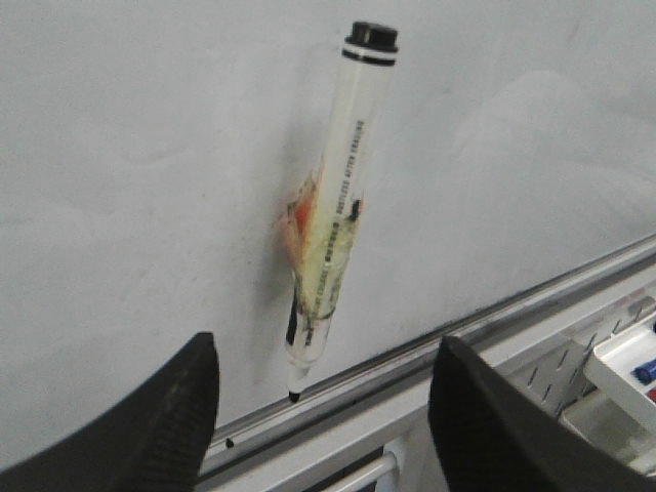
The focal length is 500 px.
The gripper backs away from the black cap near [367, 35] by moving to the left.
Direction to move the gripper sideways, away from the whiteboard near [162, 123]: right.
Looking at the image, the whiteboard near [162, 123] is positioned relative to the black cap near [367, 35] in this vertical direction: down.
